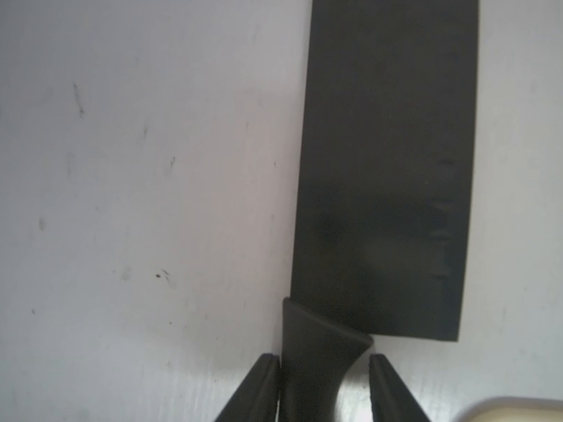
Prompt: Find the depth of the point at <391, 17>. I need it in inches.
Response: ~4.0 in.

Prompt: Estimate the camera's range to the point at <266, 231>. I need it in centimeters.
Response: ~10.6 cm.

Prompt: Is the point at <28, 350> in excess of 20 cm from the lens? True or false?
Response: False.

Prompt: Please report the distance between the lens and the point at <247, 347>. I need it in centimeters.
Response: ~10.8 cm.

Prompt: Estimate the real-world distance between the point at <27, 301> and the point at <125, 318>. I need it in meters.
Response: ~0.048 m.

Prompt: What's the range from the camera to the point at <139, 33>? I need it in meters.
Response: ~0.110 m.

